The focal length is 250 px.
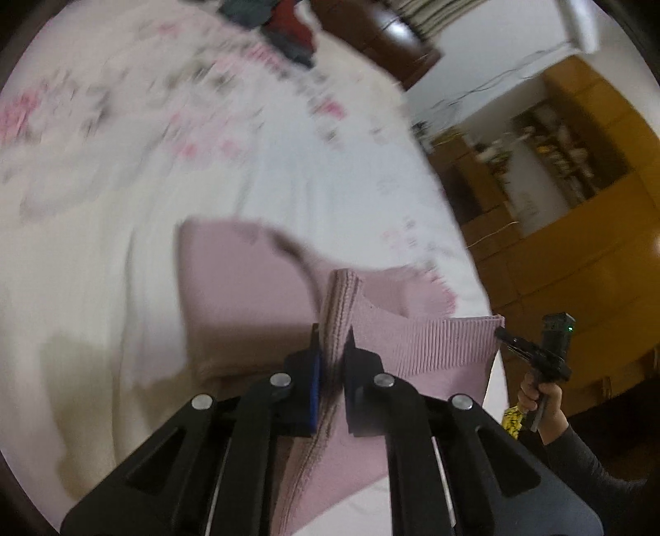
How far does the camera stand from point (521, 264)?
1.43 metres

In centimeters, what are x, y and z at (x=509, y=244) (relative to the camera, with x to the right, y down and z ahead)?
(131.0, -18.8, 151.7)

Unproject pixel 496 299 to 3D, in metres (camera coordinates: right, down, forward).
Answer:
(1.190, 0.209, 1.541)

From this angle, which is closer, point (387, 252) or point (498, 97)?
point (387, 252)

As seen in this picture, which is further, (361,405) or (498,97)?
(498,97)

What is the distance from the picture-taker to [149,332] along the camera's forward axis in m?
0.16

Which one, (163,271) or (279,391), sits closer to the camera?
(279,391)

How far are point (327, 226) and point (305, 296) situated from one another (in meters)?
0.14

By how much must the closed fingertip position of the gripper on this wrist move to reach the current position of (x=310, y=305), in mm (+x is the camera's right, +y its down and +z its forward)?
(-25, 8, 171)

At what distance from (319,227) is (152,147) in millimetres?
268

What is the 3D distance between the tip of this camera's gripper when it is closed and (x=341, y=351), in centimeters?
2.4

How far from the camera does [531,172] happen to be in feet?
6.00

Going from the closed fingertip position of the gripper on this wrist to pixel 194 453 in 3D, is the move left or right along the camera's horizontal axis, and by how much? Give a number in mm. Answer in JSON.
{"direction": "left", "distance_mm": 34}

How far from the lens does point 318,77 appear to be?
676 millimetres

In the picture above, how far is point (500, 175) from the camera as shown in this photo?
2.11 meters

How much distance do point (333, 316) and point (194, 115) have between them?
1.236 ft

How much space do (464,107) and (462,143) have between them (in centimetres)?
37.1

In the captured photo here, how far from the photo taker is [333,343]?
0.11 m

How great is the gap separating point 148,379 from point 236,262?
15.3 cm

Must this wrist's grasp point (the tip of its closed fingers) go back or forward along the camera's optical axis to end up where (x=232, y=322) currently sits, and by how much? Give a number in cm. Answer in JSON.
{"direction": "forward", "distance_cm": 9.3}

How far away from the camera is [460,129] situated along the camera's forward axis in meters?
1.96

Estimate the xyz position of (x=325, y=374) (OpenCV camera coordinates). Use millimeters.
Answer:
(-3, 46, 104)

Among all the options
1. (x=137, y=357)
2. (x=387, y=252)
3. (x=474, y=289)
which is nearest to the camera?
(x=137, y=357)

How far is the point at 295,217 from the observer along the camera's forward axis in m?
0.35

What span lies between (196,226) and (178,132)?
6.25 inches

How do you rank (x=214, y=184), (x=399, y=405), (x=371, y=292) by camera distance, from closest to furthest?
(x=399, y=405) → (x=214, y=184) → (x=371, y=292)

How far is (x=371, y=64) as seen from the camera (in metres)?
1.11
